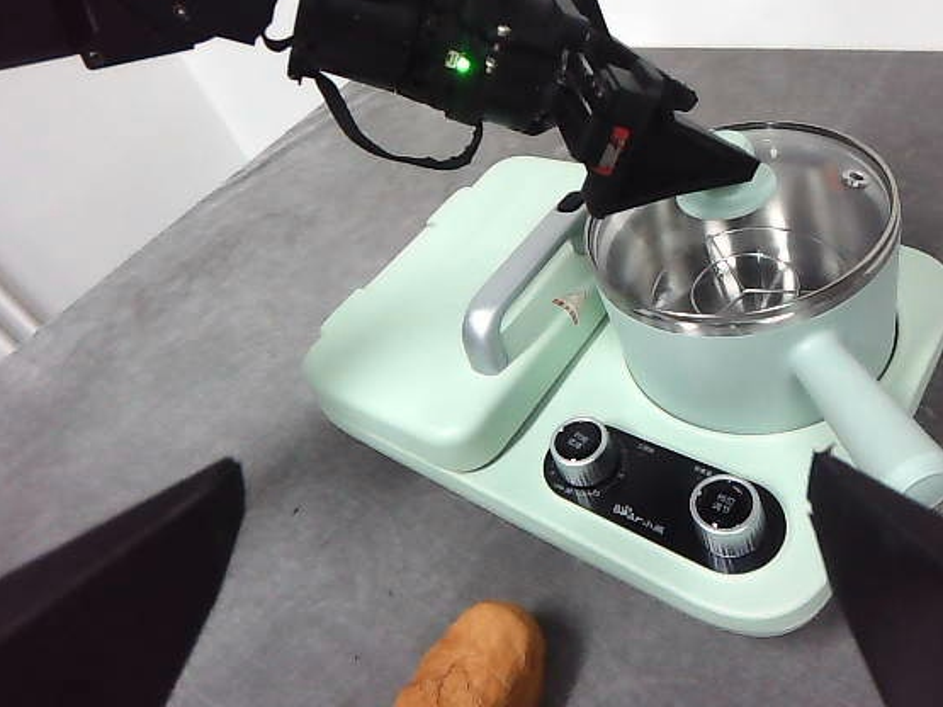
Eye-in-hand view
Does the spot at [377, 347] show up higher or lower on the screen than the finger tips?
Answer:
higher
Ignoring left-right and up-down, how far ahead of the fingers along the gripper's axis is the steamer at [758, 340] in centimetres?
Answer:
about 21.8 cm
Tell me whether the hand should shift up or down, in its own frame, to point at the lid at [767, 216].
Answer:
down
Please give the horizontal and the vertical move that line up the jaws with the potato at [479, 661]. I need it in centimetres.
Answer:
left 2.3 cm, then down 22.9 cm
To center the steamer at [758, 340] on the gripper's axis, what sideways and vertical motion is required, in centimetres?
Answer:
right 10.7 cm, then down 7.5 cm
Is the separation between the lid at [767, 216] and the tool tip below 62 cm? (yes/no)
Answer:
yes
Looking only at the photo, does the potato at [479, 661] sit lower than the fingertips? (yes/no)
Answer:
yes
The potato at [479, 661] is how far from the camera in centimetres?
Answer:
about 37.4 cm
